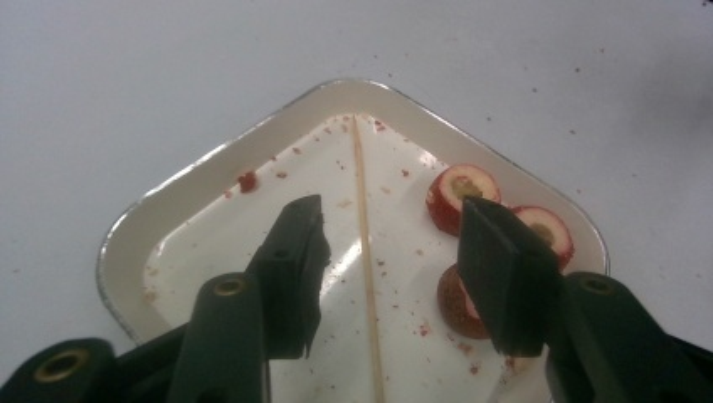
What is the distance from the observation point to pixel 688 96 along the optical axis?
0.238 meters

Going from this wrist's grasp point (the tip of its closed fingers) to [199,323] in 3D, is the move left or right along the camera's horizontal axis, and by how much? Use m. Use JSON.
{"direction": "left", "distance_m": 0.036}

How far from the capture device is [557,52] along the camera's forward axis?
251 mm

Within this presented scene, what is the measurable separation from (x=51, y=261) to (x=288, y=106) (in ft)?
0.369

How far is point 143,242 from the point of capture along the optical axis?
0.137 m

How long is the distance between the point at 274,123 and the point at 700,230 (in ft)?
0.696

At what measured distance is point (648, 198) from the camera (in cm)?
18.6

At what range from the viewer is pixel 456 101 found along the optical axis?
0.213 metres

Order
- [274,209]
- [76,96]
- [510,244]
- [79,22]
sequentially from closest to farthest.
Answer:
1. [510,244]
2. [274,209]
3. [76,96]
4. [79,22]

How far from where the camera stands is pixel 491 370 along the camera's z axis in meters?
0.129

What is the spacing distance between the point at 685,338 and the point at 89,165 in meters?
0.263

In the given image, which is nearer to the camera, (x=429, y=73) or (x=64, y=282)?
(x=64, y=282)

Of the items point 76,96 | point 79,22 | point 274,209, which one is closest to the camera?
point 274,209

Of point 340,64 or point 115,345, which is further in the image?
point 340,64

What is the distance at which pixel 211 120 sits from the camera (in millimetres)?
186

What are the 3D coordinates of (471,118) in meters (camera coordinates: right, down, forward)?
(0.065, -0.047, 0.206)

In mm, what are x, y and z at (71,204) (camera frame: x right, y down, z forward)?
(-119, 1, 152)

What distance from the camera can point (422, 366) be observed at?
0.128 meters

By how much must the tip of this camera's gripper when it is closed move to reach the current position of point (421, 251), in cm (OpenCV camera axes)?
(1.7, 1.3, 3.9)

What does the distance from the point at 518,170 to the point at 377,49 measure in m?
0.125

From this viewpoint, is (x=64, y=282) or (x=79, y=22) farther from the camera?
(x=79, y=22)

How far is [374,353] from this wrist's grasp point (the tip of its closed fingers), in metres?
0.049

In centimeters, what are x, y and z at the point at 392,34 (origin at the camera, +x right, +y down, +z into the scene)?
(2.4, -11.3, 24.4)

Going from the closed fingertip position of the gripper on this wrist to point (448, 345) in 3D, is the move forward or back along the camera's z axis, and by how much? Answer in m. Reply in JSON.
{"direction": "forward", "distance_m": 0.019}

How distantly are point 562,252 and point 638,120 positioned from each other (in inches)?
5.60

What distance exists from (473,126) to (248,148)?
12.2 cm

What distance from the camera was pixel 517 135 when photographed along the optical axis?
20.3cm
